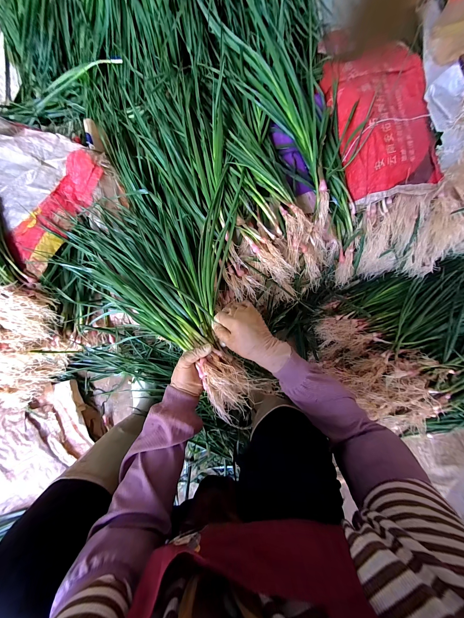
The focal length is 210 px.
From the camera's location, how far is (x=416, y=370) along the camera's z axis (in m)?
0.54

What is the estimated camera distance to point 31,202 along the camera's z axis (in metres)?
0.52

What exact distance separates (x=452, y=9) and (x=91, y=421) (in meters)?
1.35

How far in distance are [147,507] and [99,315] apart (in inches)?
18.31

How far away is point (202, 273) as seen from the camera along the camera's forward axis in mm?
438

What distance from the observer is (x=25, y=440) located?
0.58m

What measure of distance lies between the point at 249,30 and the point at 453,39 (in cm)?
45.0

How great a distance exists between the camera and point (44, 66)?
620 millimetres

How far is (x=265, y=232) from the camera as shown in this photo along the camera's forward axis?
497mm

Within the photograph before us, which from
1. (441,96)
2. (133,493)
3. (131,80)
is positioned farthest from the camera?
(131,80)

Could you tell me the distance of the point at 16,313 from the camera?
0.46 metres

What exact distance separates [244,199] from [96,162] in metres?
0.36

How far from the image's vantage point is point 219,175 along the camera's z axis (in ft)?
1.52

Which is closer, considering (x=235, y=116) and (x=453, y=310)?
(x=235, y=116)

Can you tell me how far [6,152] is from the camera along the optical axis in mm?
521

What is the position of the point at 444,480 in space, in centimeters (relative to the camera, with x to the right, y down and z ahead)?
(61.6, 49.6, 63.4)

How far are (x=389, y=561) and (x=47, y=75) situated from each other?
1203 millimetres

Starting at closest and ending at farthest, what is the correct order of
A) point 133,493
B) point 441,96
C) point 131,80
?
point 133,493 < point 441,96 < point 131,80

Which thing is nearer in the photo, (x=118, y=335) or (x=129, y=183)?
(x=129, y=183)

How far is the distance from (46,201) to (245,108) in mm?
524

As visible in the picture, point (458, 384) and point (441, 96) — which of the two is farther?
point (458, 384)

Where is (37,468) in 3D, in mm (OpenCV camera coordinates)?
(-537, 439, 593)

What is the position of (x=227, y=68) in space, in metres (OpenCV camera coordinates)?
(-0.011, -0.580, 0.510)
